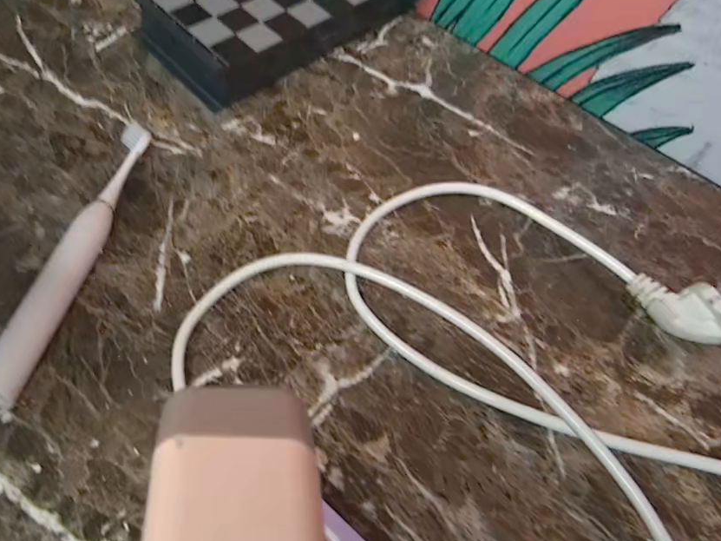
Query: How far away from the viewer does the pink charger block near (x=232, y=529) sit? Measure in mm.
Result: 78
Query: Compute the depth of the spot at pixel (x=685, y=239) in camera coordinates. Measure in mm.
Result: 475
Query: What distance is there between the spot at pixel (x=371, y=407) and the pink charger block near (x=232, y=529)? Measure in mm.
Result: 266
